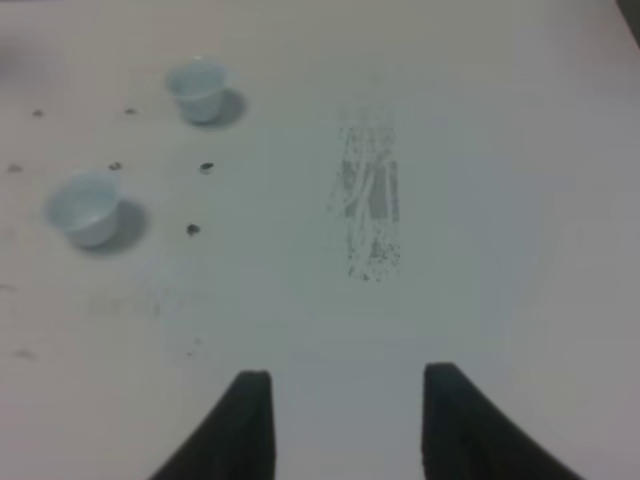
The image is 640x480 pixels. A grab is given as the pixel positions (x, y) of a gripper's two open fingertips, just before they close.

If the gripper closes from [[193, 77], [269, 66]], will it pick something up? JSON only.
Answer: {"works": false, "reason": "slips"}

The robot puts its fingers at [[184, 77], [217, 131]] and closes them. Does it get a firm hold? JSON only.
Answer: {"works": true}

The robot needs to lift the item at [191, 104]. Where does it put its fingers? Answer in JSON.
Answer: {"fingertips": [[157, 110], [243, 95]]}

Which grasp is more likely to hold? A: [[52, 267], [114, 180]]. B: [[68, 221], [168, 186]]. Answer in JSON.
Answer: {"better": "A", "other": "finger_hits_object"}

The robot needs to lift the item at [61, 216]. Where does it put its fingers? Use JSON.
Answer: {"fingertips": [[39, 245], [141, 202]]}

